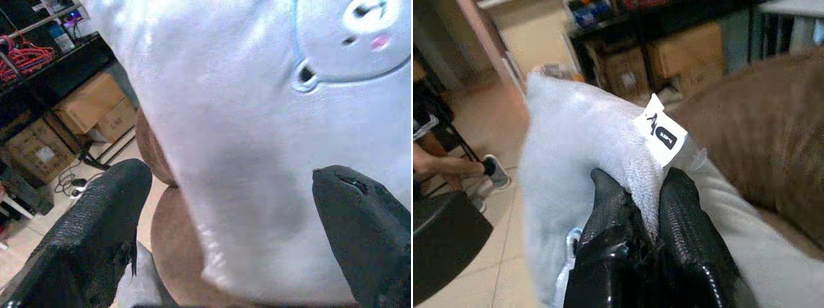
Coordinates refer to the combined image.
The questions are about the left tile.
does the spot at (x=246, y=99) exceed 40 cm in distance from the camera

No

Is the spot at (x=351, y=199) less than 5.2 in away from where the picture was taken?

Yes

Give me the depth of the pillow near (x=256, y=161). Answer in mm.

Maybe 192 mm.

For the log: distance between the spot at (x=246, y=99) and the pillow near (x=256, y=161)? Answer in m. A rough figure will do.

I get 0.05 m.

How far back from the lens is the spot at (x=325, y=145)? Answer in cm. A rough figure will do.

It's 18 cm away.

